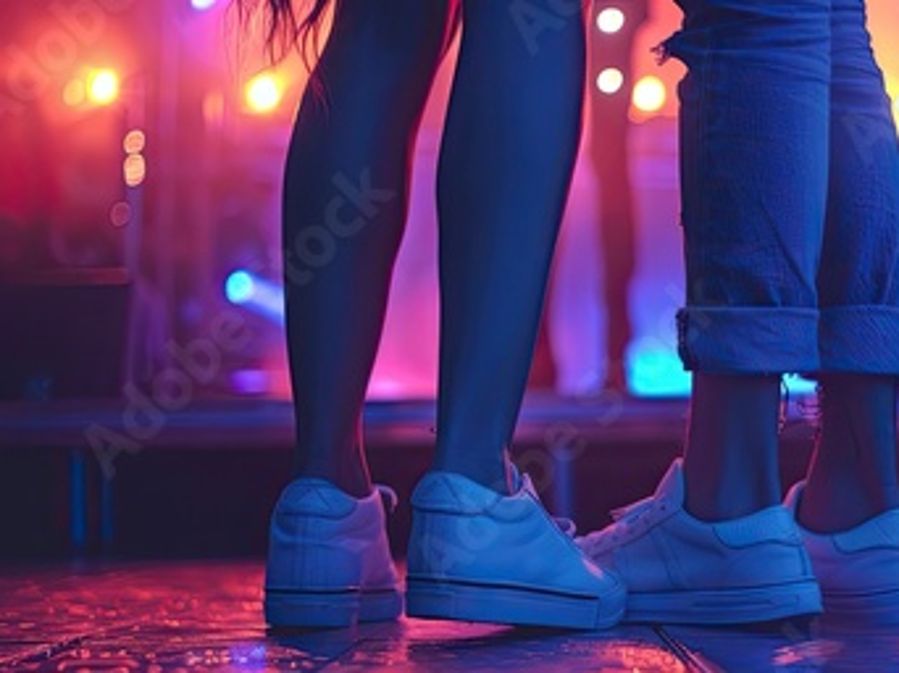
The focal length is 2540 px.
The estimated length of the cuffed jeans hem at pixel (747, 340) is 13 cm.
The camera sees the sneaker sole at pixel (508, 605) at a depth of 237 cm.
